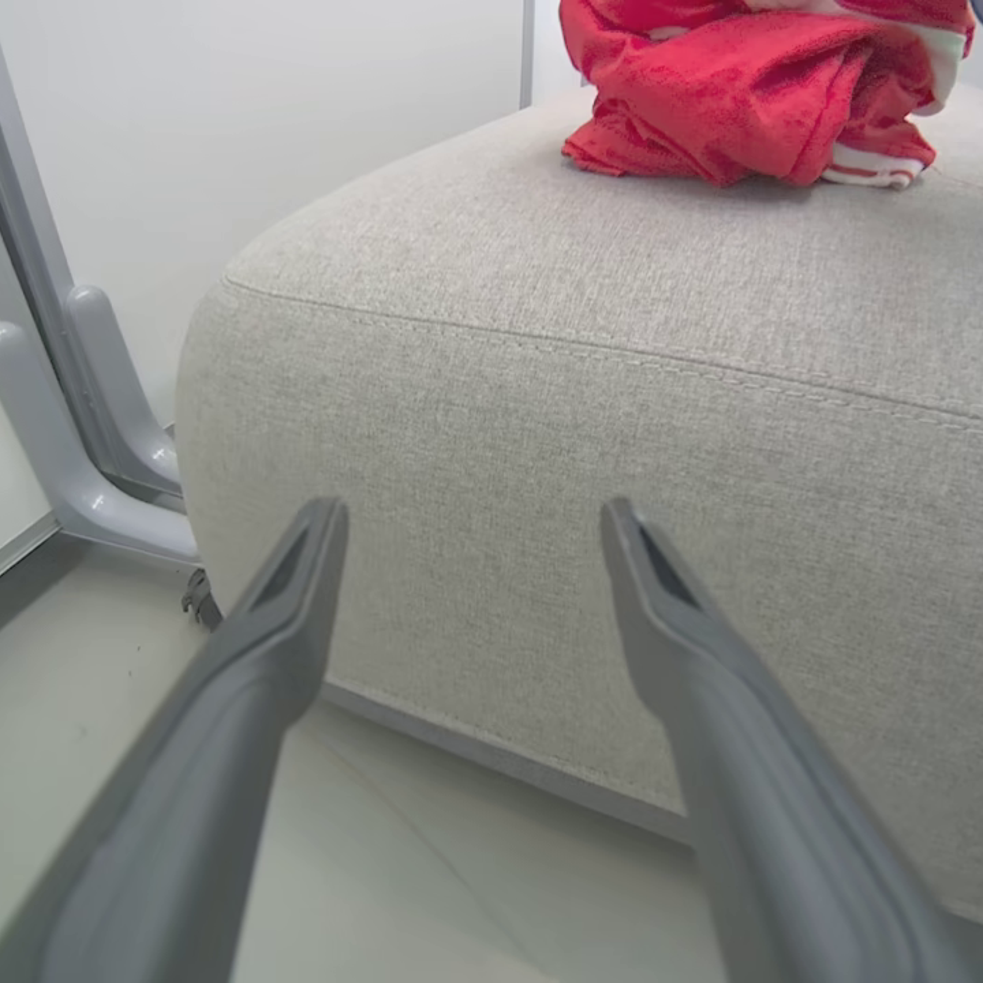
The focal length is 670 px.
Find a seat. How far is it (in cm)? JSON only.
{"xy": [970, 400], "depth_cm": 20.7}
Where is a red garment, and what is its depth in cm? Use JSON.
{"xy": [776, 90], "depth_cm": 26.9}
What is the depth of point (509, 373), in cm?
25.1
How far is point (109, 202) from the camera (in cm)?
55.1
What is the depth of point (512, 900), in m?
0.394
